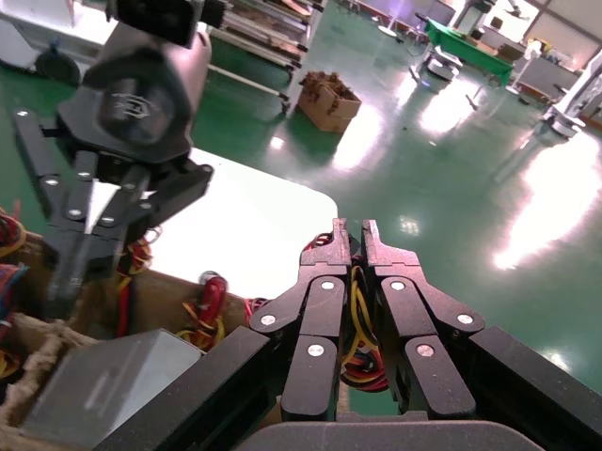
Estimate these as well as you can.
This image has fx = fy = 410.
* **spatial distance the spot at pixel (282,113) to the spot at pixel (570,93) (metres):** 5.5
* **camera proximity the spot at pixel (146,299) vs the spot at pixel (570,93):** spot at pixel (146,299)
* **the spot at pixel (496,205) camera range (metres):** 3.3
* **extra depth of the spot at pixel (535,194) over the spot at pixel (447,228) (metres):** 1.1
* **the spot at pixel (282,113) depth from viewpoint (metres):** 3.0
